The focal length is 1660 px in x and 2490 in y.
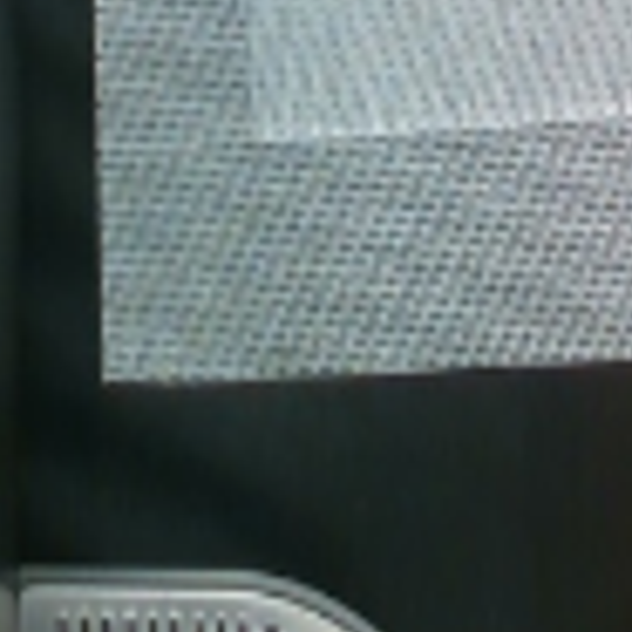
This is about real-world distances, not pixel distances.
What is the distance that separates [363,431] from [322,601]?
1.46 inches

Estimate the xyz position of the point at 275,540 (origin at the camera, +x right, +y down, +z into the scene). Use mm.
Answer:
(-11, 39, 431)

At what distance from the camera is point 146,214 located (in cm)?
43.6

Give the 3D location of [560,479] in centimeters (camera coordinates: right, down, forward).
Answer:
(6.2, 2.8, 43.4)

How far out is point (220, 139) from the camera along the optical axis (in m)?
0.438

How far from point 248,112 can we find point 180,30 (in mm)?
23

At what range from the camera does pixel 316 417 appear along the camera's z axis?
0.433m

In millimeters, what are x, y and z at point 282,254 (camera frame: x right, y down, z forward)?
(-9, -11, 436)

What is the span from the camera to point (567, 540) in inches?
17.05

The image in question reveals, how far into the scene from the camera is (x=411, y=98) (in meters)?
0.439

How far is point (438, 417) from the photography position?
1.422 ft

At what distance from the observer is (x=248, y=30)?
43.9cm

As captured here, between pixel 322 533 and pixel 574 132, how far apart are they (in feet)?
0.312

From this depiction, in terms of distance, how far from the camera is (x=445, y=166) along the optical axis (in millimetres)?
438

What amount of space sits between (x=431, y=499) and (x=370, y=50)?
80 millimetres

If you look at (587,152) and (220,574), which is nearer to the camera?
(220,574)

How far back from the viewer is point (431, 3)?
1.444ft

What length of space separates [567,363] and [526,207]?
29 millimetres
